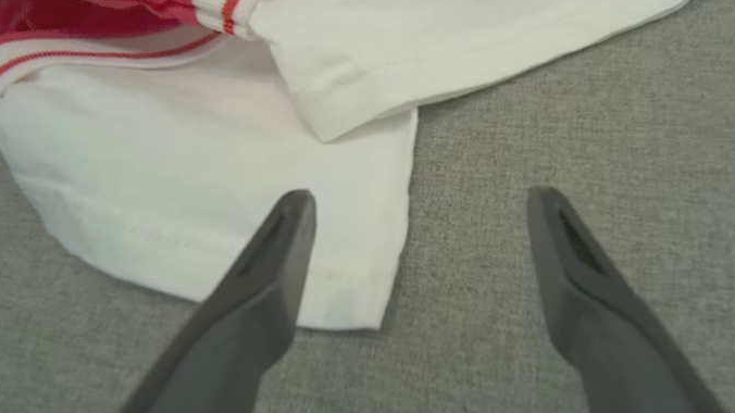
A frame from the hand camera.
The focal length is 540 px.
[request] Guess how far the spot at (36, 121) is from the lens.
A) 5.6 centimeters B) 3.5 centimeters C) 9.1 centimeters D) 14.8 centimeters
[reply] D
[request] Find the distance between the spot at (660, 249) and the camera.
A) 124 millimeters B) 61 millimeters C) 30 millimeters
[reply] A
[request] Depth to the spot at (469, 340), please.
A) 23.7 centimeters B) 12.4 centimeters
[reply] B
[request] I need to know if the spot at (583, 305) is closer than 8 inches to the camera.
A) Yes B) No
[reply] A
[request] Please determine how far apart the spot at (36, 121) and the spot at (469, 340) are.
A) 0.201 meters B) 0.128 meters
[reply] B
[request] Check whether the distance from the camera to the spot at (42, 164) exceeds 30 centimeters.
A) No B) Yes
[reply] A
